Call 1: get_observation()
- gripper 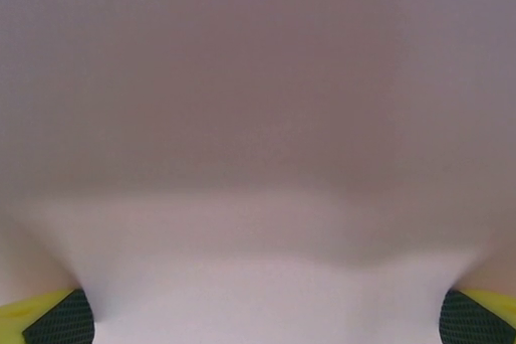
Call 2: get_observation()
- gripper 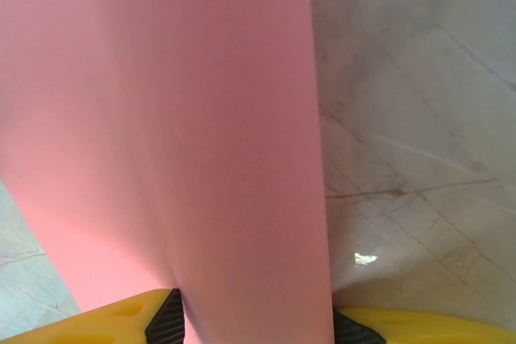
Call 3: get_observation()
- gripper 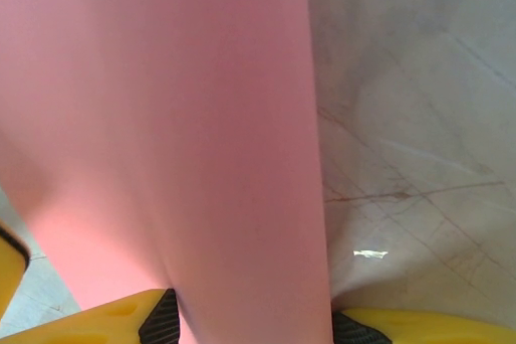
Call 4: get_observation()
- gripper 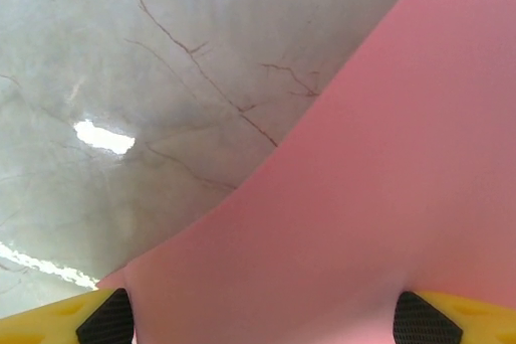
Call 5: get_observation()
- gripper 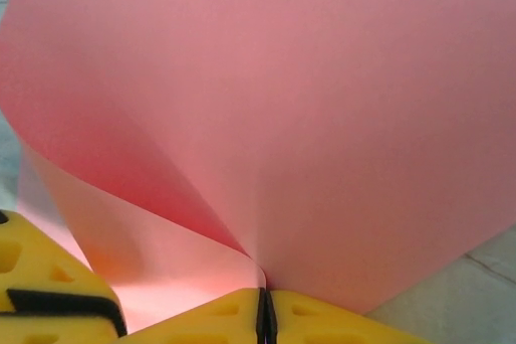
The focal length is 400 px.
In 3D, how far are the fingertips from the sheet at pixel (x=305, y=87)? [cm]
5.5 centimeters.
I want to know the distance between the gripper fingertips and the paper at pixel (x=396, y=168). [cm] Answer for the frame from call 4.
4.4 centimeters.
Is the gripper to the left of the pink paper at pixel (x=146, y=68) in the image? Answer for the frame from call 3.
Nope.
